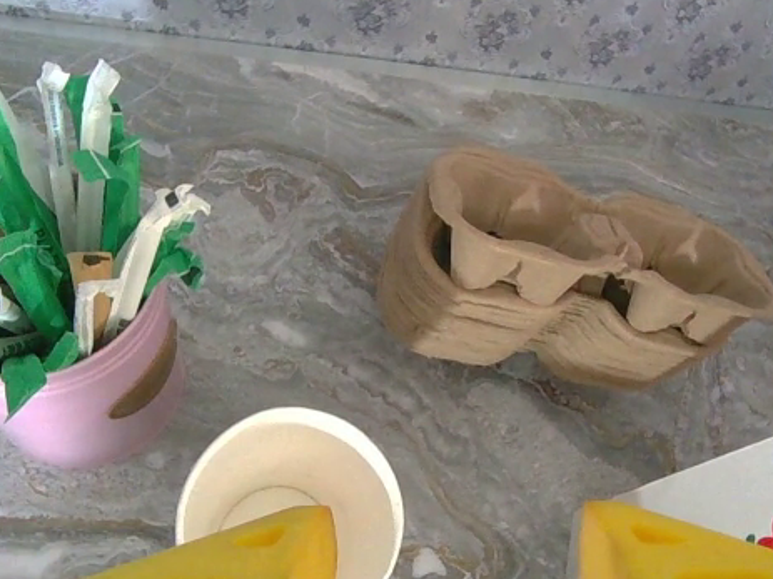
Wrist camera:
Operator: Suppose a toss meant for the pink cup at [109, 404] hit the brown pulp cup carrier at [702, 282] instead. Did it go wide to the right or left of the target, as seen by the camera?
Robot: right
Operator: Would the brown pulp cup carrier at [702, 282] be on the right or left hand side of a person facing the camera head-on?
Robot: left
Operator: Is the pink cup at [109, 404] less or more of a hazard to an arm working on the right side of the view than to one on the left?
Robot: less
